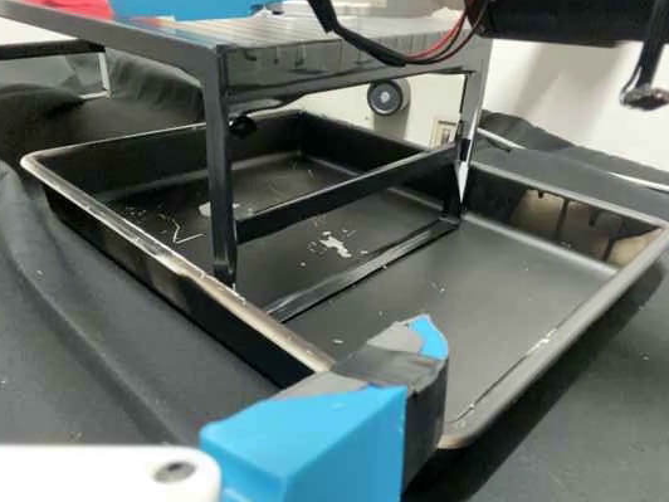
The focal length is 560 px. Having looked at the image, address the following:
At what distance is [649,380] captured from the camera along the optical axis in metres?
0.286

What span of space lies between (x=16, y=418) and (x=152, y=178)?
10.11 inches

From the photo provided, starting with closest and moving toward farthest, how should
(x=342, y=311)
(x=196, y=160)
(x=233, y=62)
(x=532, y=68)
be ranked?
(x=233, y=62)
(x=342, y=311)
(x=196, y=160)
(x=532, y=68)

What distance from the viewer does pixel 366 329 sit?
0.311m

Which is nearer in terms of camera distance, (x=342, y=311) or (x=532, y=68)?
(x=342, y=311)

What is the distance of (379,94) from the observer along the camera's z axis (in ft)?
1.843

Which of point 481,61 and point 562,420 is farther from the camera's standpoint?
point 481,61

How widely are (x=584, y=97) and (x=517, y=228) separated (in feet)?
0.959

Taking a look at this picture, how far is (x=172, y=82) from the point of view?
0.687 m

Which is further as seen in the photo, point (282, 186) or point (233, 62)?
point (282, 186)

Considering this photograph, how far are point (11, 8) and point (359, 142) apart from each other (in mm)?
278

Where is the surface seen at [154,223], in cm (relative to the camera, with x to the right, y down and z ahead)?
(-13.1, -2.0, 41.3)

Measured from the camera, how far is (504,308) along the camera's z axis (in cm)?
33.5

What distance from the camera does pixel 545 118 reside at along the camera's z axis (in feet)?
2.180

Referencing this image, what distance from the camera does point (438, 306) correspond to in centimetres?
33.4

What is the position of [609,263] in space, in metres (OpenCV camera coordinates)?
(0.188, 0.009, 0.385)

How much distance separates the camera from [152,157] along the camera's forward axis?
1.502ft

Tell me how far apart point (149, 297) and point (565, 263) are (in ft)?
0.901

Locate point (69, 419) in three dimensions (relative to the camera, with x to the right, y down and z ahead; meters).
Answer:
(-0.113, 0.072, 0.242)

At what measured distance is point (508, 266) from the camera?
0.381 metres

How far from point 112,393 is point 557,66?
0.586m

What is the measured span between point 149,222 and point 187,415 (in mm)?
206

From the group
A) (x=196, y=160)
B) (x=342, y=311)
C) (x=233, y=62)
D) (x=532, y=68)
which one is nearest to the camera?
(x=233, y=62)
